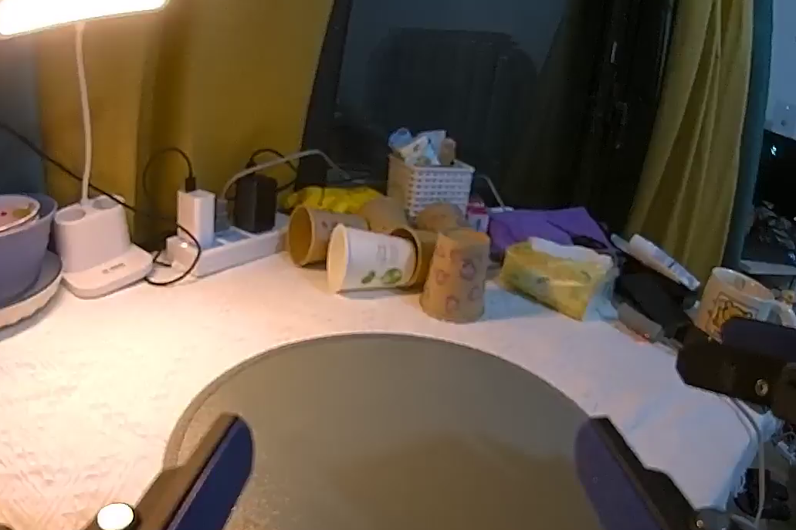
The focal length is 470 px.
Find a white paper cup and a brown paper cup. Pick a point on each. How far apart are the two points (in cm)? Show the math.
White paper cup: pixel (371, 260), depth ≈ 49.2 cm
Brown paper cup: pixel (454, 277), depth ≈ 47.4 cm
Gap across the image ≈ 8.7 cm
Depth gap = 49.2 - 47.4 = 1.8 cm
Straight-line distance = √(gap across the image² + depth gap²) = √(8.7² + 1.8²) = 8.9 cm
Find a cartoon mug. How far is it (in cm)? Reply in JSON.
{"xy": [734, 302], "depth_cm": 48.1}
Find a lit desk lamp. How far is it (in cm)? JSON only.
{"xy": [86, 3], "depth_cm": 24.6}
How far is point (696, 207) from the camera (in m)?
1.052
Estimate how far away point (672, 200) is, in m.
1.076
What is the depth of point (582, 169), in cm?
119.2
